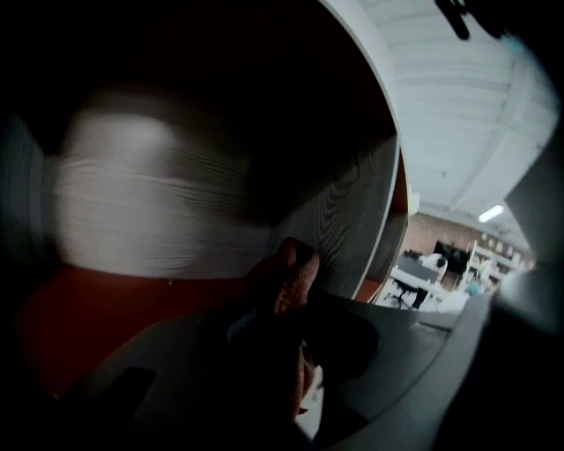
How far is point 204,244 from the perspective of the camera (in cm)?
14.1

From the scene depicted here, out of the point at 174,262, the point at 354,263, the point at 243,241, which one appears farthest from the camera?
the point at 243,241

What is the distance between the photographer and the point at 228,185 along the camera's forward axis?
14.0 cm

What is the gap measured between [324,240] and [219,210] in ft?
0.389

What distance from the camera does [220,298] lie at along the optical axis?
129 mm

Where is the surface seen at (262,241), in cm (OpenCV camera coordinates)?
(-3.1, 2.5, 19.3)

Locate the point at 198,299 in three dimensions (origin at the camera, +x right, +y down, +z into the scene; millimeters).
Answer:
(-88, 77, 114)

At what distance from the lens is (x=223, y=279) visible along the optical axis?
16.6cm

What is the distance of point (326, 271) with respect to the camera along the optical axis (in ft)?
0.399

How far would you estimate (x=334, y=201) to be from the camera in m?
0.123

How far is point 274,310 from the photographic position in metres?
0.081

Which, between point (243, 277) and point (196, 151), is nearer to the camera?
point (196, 151)

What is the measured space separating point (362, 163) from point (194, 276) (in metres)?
0.218

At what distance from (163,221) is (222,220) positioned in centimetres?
6.4

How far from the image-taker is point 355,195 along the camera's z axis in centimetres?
10.6

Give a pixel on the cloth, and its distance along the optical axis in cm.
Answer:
(288, 275), 9.2 cm

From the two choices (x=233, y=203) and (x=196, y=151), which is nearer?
(x=196, y=151)

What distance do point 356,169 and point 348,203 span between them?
0.107ft
